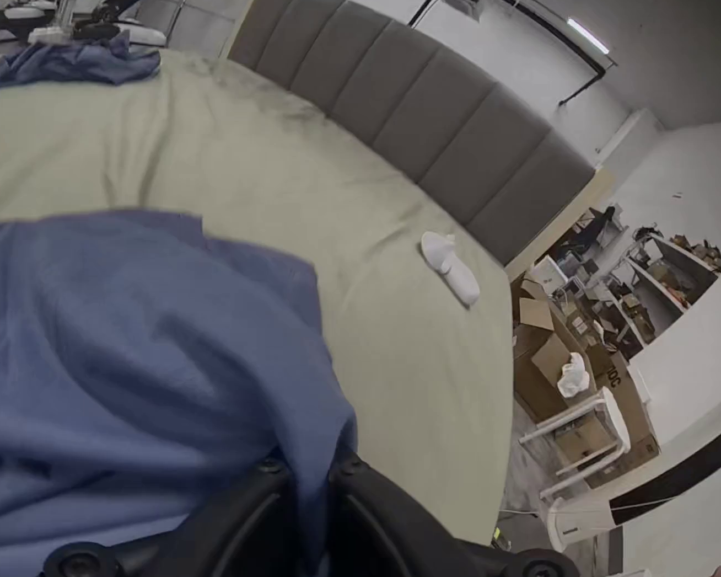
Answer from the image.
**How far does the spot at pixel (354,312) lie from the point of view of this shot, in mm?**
approx. 271 millimeters

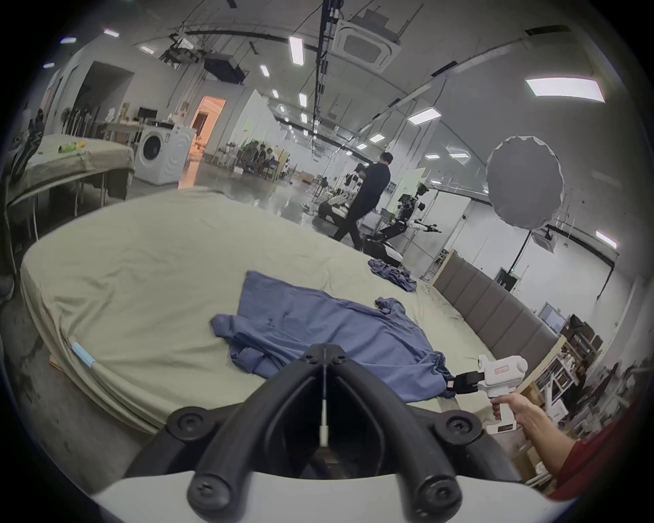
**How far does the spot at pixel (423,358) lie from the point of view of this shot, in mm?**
approx. 493 millimeters

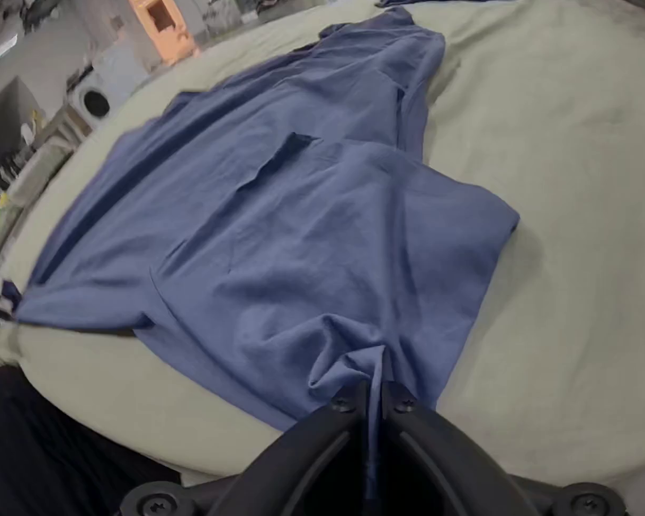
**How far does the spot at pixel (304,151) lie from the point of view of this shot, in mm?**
approx. 212 millimeters

